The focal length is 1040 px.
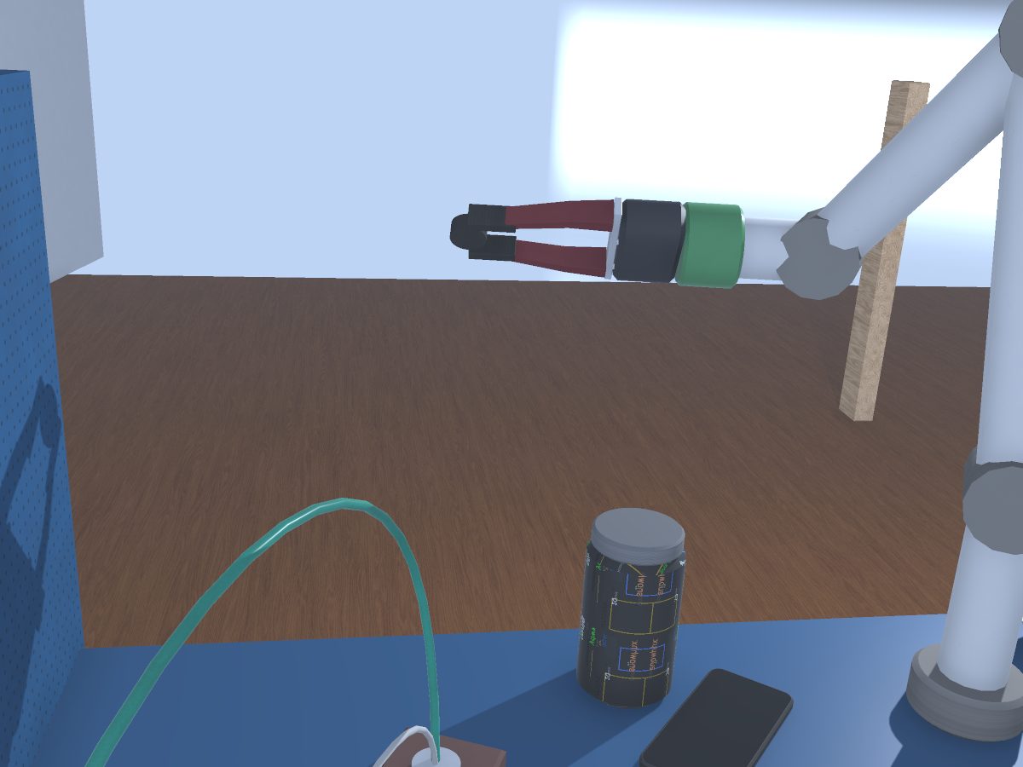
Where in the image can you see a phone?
[720, 724]

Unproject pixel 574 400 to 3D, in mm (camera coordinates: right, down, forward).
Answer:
(217, 58, 3598)

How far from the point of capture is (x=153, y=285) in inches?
189.04

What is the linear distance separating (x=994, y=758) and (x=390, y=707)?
1.446ft

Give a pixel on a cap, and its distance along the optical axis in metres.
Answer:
(465, 235), 0.853 metres

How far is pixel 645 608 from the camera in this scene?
0.753 m

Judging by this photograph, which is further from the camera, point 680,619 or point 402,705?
point 680,619

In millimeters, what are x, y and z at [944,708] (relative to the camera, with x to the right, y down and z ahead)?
(321, 241, 771)

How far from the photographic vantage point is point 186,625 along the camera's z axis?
316 mm

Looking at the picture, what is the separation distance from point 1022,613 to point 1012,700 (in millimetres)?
65

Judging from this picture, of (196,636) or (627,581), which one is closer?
(627,581)

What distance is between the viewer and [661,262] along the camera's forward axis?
2.788 ft

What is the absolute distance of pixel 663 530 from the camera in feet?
2.522

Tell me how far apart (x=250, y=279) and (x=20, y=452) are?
176.34 inches

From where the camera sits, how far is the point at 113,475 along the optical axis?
2833mm

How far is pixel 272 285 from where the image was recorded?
4929 millimetres

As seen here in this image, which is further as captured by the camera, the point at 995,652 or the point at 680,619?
the point at 680,619

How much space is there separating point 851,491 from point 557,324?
181.6cm

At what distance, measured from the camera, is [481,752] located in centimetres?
53.9
